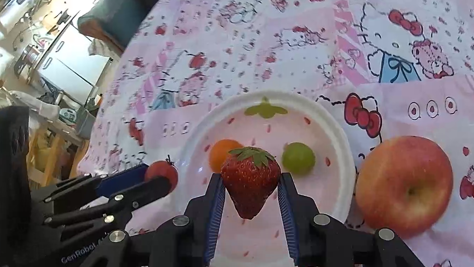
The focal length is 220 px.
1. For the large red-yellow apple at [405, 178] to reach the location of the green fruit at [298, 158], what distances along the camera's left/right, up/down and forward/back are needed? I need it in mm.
Left: 59 mm; up: 5 mm; forward: 82 mm
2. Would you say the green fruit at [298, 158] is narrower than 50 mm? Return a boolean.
True
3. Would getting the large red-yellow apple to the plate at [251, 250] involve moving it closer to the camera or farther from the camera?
Farther
